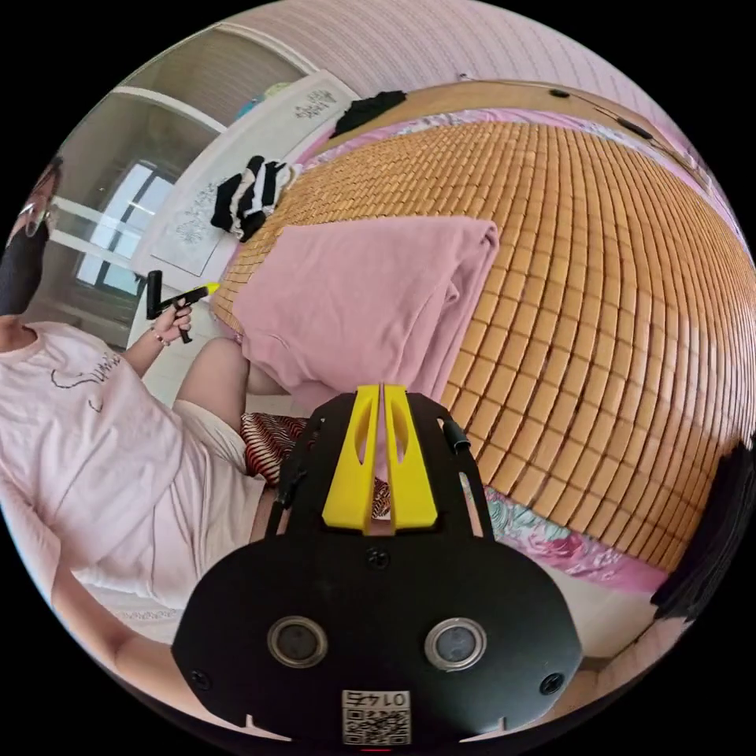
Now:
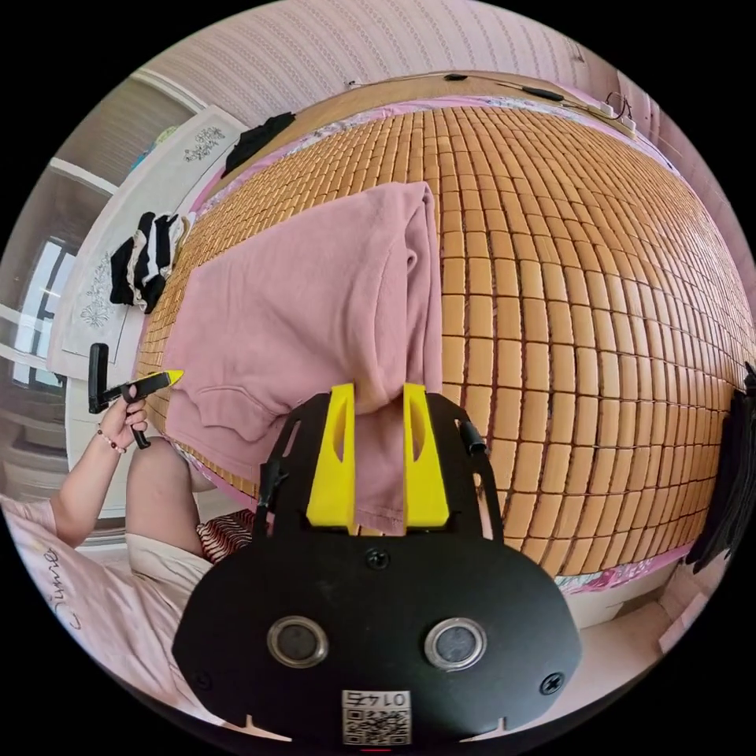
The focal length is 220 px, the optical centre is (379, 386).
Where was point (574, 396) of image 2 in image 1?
[570, 356]
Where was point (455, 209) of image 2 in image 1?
[519, 213]
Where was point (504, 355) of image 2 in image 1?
[523, 314]
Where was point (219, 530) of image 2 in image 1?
[261, 421]
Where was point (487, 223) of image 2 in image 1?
[540, 226]
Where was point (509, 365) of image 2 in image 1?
[525, 321]
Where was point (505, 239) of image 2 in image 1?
[549, 240]
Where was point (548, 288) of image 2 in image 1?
[570, 280]
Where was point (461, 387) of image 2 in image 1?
[488, 327]
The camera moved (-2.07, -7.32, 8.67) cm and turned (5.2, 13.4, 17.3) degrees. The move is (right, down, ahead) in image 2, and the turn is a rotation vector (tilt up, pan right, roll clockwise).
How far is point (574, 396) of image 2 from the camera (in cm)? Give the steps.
In image 1: (570, 356)
Lens distortion: too large to triangulate
Depth by eye ≈ 13.9 cm
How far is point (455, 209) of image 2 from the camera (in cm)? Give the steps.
In image 1: (519, 213)
Lens distortion: too large to triangulate
Depth by eye ≈ 20.0 cm
